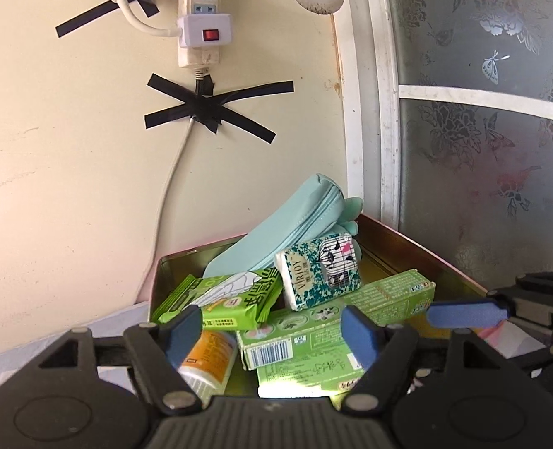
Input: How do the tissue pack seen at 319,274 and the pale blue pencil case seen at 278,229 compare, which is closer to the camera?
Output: That's the tissue pack.
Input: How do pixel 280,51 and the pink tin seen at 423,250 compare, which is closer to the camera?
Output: That's the pink tin seen at 423,250.
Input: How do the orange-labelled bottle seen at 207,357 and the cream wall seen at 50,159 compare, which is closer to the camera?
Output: That's the orange-labelled bottle.
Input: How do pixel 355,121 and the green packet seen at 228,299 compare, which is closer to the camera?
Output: That's the green packet seen at 228,299.
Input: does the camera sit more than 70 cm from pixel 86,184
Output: no
